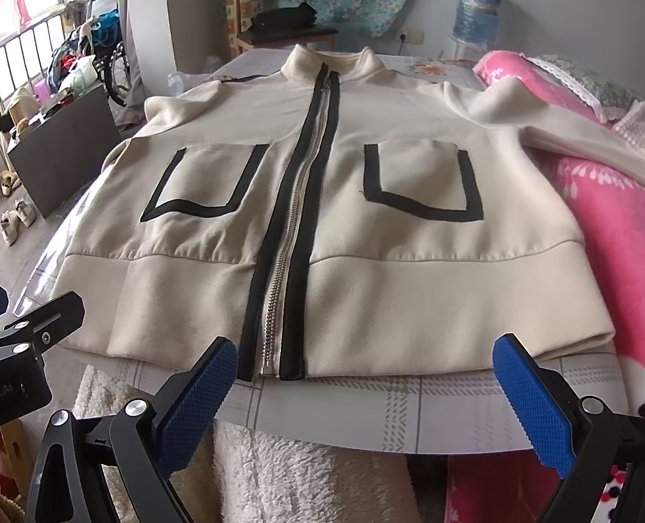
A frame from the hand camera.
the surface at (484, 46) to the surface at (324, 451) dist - 1904 millimetres
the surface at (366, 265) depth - 212 millimetres
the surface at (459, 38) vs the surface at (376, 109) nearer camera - The surface at (376, 109)
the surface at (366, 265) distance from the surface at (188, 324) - 126 millimetres
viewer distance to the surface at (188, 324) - 193 millimetres
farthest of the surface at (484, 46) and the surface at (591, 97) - The surface at (484, 46)
